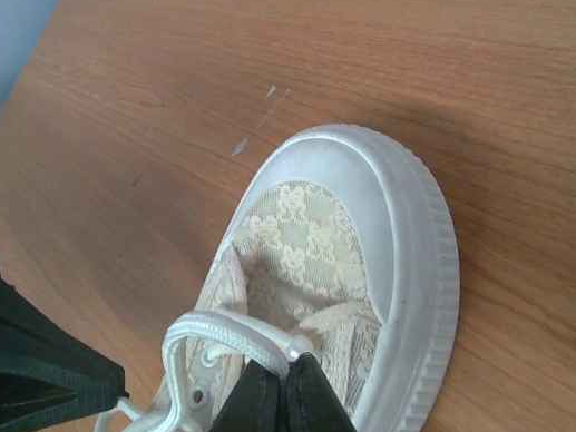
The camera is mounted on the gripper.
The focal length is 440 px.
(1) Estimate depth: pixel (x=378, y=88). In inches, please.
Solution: 8.7 in
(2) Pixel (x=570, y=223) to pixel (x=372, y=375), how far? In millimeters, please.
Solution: 90 mm
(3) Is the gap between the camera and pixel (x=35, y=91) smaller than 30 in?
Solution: Yes
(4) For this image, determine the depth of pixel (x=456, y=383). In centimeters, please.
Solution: 16.2 cm
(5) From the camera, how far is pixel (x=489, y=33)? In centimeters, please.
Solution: 19.5 cm
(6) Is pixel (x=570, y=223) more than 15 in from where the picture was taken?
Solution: No
